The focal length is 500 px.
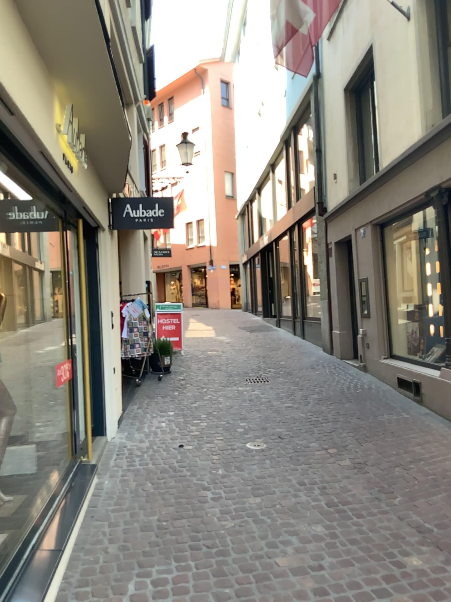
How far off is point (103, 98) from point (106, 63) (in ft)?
1.30

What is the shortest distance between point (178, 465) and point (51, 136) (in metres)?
2.97

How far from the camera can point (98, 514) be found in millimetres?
3557

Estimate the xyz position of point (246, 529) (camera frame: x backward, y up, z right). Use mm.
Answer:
(-3359, -1543, 136)

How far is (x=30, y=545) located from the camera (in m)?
2.74

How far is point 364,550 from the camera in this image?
10.2 ft

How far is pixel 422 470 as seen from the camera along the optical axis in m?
4.33

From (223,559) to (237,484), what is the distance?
1104mm

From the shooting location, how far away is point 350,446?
4969mm

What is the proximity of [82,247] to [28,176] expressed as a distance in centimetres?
138

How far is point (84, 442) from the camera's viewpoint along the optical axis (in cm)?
440

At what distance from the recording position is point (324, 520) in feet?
11.5

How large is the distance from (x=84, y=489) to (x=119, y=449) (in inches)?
38.7

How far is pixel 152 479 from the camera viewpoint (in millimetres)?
4184

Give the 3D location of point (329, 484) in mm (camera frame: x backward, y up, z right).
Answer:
(-4098, -1516, 840)

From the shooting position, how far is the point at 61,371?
3.79m

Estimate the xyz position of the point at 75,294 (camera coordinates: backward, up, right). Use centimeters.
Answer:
(-447, 5, -135)
